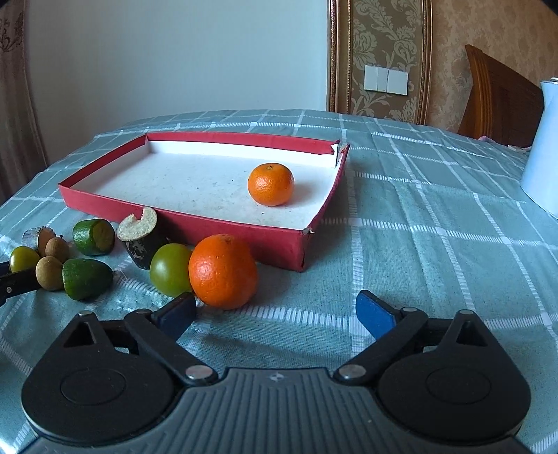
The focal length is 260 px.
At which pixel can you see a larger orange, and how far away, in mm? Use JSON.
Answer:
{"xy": [223, 276], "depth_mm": 135}

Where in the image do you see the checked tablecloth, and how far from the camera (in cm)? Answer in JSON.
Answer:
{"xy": [436, 227], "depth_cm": 21.9}

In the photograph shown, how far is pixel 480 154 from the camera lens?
1.398ft

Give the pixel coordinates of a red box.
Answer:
(244, 234)

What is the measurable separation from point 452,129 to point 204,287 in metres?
1.223

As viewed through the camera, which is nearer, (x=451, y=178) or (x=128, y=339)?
(x=128, y=339)

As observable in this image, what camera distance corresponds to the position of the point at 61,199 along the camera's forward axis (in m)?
0.292

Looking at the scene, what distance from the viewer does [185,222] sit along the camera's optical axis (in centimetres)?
18.3

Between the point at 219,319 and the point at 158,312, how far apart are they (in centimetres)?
5.9

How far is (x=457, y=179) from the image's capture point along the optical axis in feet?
1.023

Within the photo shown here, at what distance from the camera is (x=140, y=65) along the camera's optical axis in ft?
2.301

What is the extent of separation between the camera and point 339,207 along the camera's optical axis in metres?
0.247

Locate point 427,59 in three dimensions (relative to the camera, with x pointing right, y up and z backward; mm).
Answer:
(553, 636, -679)

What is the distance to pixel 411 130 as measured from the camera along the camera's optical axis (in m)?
0.513

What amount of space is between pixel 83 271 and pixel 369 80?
0.921 metres

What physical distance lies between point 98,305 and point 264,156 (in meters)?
0.264

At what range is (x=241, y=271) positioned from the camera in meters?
0.139

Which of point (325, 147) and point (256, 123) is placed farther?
point (256, 123)

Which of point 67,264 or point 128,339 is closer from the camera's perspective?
point 128,339

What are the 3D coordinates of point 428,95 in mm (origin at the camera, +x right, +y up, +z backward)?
(577, 522, -765)
